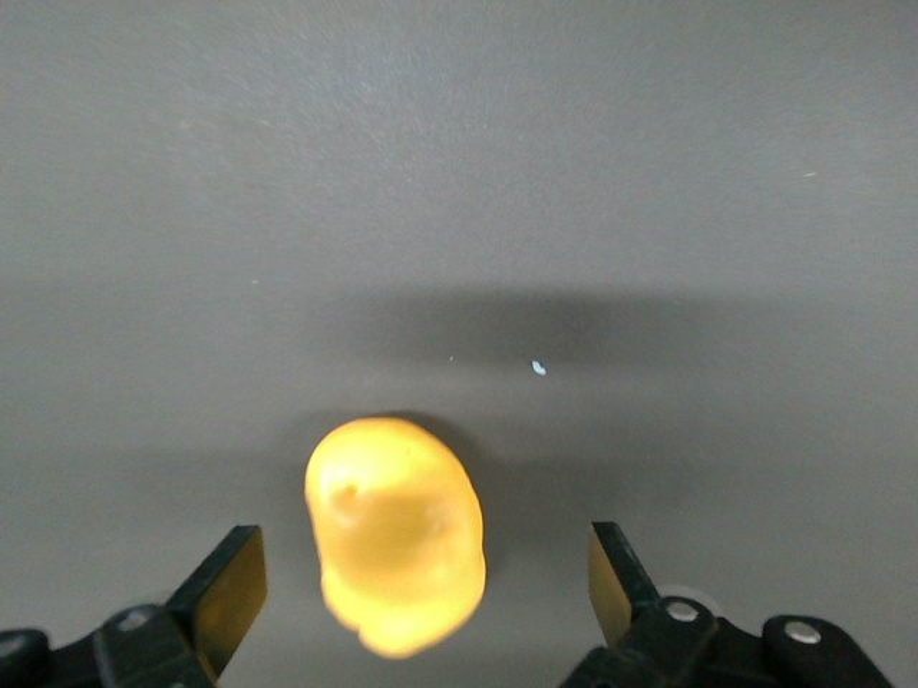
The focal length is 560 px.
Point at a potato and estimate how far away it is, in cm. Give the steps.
Pixel: (393, 535)
Opposite edges: (377, 417), (420, 651)
Apparent size = sqrt((420 - 377)^2 + (651 - 417)^2) = 238 px
Physical size ≈ 9.5 cm
Distance = focal length * physical size / apparent size = 560 * 9.5 / 238 = 22.4 cm
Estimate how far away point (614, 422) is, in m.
0.24
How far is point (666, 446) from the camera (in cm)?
23.9
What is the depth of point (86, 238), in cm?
21.5
